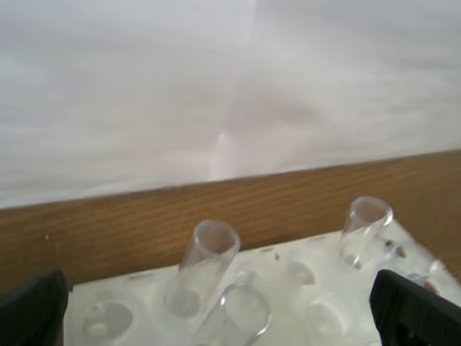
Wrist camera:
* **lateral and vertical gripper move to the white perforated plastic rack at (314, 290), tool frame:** 0.042 m right and 0.034 m down
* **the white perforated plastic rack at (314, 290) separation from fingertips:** 0.064 m
